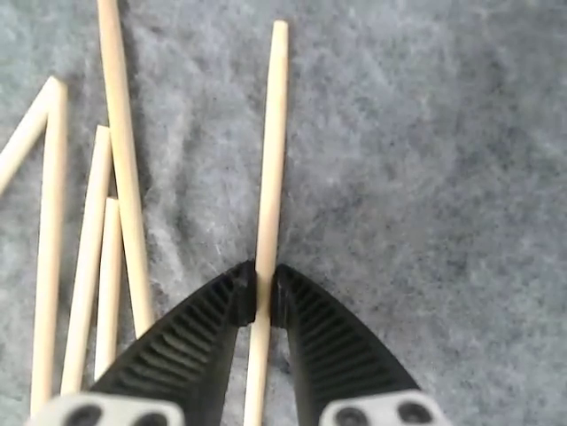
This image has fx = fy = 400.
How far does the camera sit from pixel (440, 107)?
approximately 0.108 meters
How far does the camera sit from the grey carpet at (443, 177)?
approximately 0.111 meters
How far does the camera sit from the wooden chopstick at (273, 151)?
approximately 0.113 meters
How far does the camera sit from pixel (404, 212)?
approximately 0.114 meters
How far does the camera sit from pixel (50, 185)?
approximately 0.119 meters
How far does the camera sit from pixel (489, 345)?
approximately 0.118 meters
